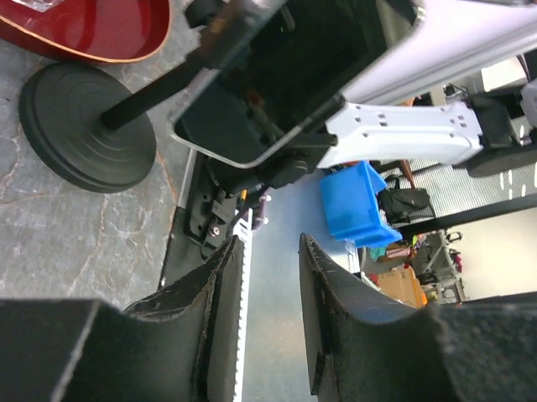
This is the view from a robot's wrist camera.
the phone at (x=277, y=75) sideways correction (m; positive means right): 0.004
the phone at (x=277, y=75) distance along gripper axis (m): 0.096
